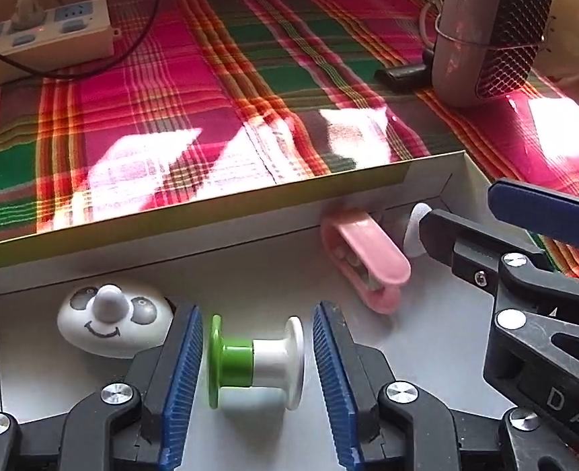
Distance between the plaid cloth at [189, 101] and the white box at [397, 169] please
0.142 m
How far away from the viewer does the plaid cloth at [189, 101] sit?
0.250 m
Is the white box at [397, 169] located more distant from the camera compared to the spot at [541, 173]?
no
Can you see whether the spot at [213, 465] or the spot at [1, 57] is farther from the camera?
the spot at [1, 57]
